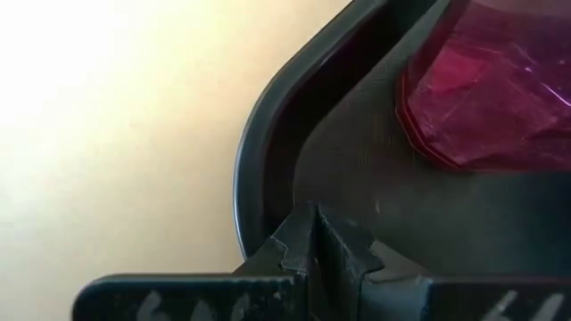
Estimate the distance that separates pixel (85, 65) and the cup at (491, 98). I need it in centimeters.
The direct distance between pixel (85, 65) and the cup at (491, 98) works out to 18.4 centimeters.
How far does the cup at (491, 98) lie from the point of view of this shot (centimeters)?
Measured from the camera, the cup at (491, 98) is 12.6 centimeters away.
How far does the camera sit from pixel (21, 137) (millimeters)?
The z-distance from the camera to pixel (21, 137) is 127 millimeters.
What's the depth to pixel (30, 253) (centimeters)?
The depth of pixel (30, 253) is 12.1 centimeters.
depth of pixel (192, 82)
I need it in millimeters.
The camera is separated from pixel (192, 82) by 134 millimeters.
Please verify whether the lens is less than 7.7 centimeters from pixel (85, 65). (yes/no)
no
